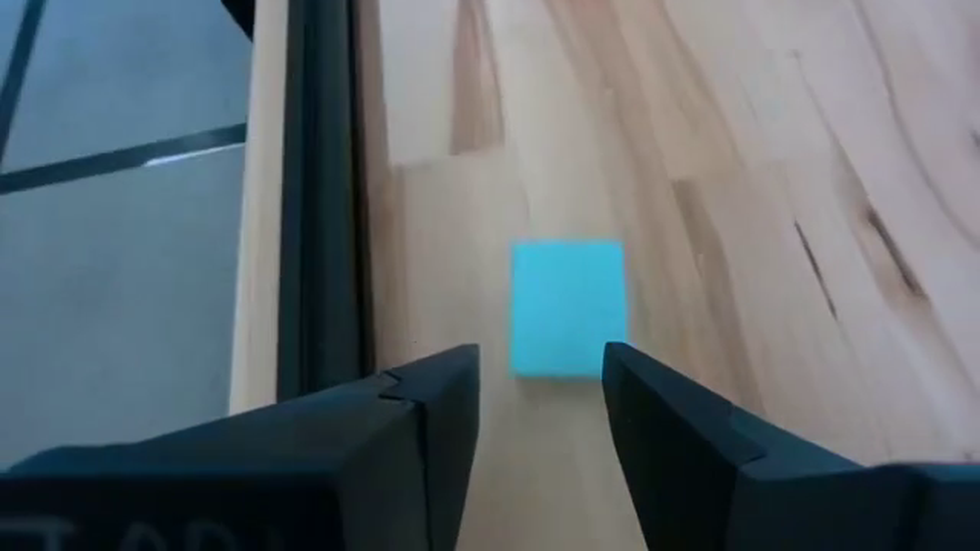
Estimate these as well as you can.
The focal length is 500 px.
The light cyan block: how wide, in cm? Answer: 3 centimeters
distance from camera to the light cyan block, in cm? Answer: 12 centimeters
